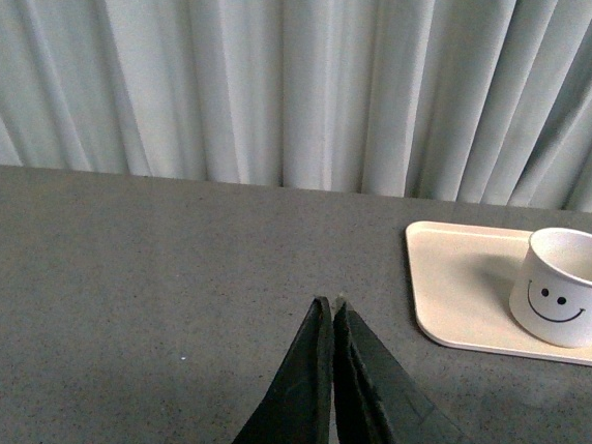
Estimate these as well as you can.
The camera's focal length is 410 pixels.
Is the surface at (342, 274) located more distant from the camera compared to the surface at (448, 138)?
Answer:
No.
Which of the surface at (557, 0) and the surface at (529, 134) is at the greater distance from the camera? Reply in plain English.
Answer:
Farther: the surface at (529, 134)
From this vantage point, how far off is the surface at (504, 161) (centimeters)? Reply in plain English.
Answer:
Approximately 62.8 cm.
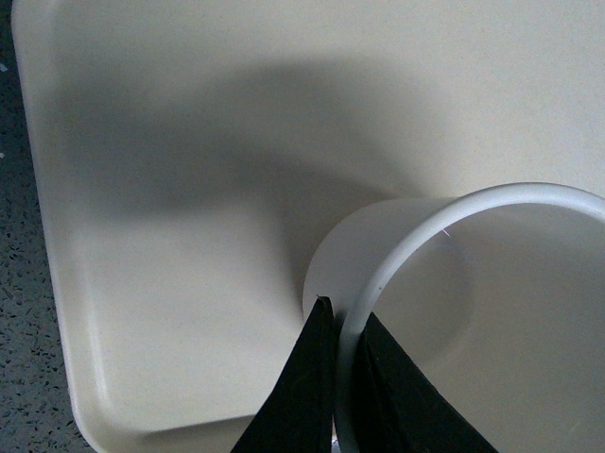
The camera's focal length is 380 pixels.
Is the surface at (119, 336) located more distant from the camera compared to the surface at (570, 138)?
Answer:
No.
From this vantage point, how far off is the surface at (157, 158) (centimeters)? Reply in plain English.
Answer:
Approximately 15.7 cm.
